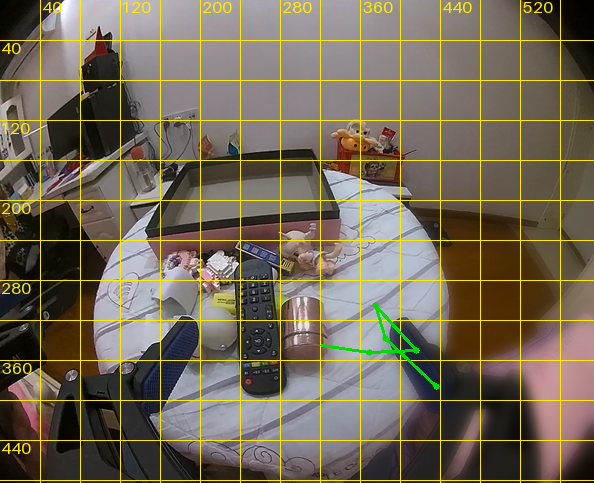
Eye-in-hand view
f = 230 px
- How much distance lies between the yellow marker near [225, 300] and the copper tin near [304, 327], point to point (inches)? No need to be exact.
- 4 in.
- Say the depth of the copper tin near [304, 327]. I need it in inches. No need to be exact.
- 8 in.
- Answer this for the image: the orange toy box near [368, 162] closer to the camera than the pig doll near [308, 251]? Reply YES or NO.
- NO.
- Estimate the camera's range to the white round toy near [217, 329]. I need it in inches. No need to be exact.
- 8 in.
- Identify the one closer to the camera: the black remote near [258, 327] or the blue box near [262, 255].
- The black remote.
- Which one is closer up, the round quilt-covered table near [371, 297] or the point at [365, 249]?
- The round quilt-covered table near [371, 297].
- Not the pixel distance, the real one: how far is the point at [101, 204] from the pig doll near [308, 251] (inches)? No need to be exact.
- 42 in.
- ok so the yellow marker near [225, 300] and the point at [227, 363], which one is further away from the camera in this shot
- The yellow marker near [225, 300].
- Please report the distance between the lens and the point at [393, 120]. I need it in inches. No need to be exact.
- 42 in.
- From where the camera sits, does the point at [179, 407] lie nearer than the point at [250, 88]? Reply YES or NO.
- YES.
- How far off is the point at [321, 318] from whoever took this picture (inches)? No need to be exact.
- 8 in.
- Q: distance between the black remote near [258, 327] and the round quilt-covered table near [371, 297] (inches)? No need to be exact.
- 5 in.
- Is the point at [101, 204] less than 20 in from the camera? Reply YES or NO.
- NO.
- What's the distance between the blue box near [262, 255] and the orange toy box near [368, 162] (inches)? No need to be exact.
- 38 in.
